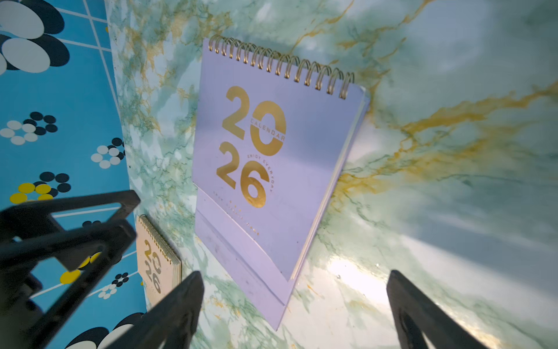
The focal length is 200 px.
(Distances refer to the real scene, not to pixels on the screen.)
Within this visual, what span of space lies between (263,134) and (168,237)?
27.5 cm

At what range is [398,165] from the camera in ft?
0.352

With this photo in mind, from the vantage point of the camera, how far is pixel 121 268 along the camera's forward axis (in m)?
0.471

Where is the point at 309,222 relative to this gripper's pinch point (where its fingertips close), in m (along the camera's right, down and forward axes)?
(0.014, -0.014, 0.051)

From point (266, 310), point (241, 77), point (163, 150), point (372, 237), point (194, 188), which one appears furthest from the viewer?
point (163, 150)

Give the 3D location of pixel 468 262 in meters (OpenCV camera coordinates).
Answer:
(0.088, 0.042, 0.096)

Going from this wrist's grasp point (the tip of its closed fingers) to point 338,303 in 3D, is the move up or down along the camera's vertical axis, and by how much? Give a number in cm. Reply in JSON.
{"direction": "down", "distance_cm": 3.9}

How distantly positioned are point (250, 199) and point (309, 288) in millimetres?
85

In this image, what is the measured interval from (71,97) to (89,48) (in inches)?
3.54

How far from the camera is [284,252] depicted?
16.6 centimetres

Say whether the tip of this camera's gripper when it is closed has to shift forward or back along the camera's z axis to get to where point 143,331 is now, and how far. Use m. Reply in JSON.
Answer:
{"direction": "back", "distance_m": 0.028}

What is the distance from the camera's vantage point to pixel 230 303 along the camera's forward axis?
0.233m

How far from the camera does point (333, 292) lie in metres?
0.144

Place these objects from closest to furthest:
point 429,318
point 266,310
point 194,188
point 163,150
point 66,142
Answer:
1. point 429,318
2. point 266,310
3. point 194,188
4. point 163,150
5. point 66,142

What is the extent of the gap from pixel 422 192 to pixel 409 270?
43 mm

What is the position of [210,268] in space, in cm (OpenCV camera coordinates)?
(-10.2, 11.7, 25.0)

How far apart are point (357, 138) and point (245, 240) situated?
141 millimetres

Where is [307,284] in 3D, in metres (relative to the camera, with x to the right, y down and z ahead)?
(0.015, 0.085, 0.156)

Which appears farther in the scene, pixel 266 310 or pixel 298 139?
pixel 266 310

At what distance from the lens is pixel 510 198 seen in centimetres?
8.4

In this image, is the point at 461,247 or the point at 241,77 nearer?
the point at 461,247

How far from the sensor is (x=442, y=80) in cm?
9.2

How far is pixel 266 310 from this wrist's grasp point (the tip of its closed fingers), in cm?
12.7

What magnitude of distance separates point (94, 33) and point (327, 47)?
0.483 metres

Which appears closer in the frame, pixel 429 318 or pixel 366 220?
pixel 429 318

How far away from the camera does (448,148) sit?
0.309ft

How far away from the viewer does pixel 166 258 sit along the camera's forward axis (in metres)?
0.305
